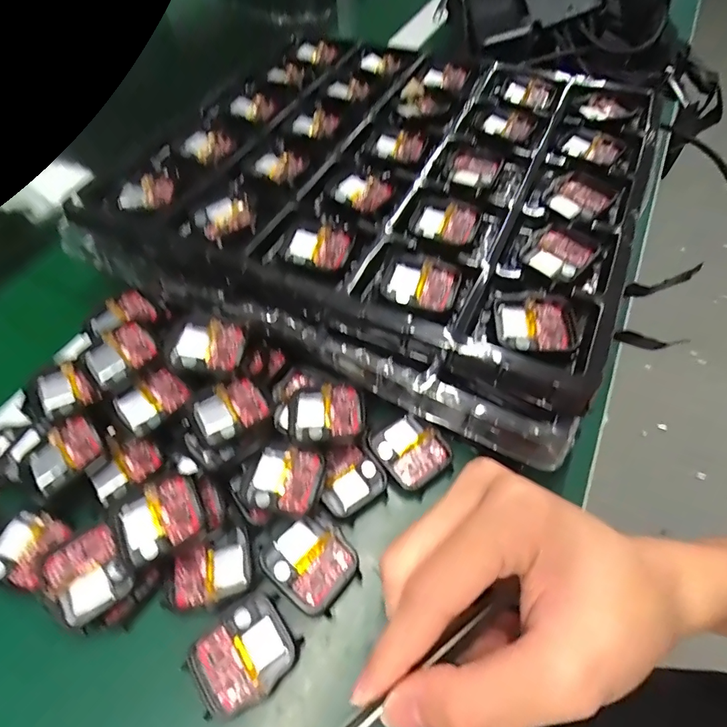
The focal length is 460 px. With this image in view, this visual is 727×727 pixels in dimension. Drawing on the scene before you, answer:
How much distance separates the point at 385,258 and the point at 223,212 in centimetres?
10.9

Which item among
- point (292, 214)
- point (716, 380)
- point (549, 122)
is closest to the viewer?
point (292, 214)

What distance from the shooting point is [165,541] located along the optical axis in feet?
0.724

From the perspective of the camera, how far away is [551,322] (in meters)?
0.247

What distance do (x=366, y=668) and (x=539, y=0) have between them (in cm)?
61.0

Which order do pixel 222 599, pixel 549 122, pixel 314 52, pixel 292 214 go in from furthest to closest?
pixel 314 52, pixel 549 122, pixel 292 214, pixel 222 599

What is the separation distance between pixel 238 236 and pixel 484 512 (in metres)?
0.210

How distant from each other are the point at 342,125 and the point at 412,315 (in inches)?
7.76

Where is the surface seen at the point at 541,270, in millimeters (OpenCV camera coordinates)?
(106, -55, 273)

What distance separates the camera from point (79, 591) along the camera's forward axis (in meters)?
0.216

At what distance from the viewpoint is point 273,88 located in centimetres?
39.2

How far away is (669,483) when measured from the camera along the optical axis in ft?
3.608

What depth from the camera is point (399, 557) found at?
0.598 ft

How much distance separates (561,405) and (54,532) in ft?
0.872

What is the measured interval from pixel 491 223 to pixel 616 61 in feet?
1.047

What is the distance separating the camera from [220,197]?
0.992 ft

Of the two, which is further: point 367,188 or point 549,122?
point 549,122

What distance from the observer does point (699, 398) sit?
1.201 meters

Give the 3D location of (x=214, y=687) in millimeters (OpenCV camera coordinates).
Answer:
(-65, 143, 203)

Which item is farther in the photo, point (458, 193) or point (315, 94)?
point (315, 94)

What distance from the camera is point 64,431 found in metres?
0.251

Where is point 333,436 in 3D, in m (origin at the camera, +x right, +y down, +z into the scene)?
(-0.016, 0.039, 0.249)

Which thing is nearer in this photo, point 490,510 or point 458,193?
point 490,510
